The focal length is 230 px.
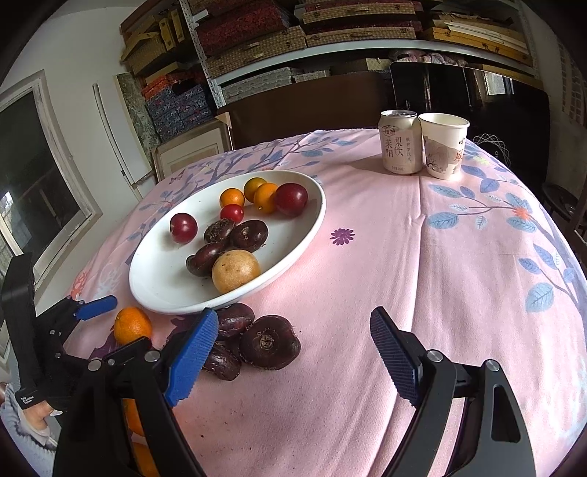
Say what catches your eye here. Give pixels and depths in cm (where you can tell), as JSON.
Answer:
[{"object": "plate", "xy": [294, 249]}, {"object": "paper cup", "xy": [442, 144], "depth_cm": 22.0}, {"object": "drink can", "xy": [399, 141], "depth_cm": 25.9}]

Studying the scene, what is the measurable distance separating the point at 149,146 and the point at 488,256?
1.789 metres

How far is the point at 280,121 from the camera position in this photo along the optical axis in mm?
1019

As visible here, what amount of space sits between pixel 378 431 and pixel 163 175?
1.632 metres

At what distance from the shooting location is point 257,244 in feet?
0.741

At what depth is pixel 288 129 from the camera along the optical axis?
3.391 feet

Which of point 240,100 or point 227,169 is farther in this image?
point 240,100

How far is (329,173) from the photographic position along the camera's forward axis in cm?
34.1

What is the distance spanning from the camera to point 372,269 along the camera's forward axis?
0.189 meters

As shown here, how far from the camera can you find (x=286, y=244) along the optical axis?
23.2 centimetres

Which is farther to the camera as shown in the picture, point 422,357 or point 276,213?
point 276,213

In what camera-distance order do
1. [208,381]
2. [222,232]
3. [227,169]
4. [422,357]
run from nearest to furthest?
1. [422,357]
2. [208,381]
3. [222,232]
4. [227,169]

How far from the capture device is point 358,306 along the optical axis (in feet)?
0.551

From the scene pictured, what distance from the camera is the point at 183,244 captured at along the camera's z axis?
0.285m

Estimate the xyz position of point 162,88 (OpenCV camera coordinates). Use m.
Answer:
(-0.891, -1.079, 1.025)

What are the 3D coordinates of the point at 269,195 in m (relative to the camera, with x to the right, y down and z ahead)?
(-0.031, -0.066, 0.266)

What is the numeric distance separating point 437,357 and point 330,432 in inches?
3.45

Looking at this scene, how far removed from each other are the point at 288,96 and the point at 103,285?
1082mm
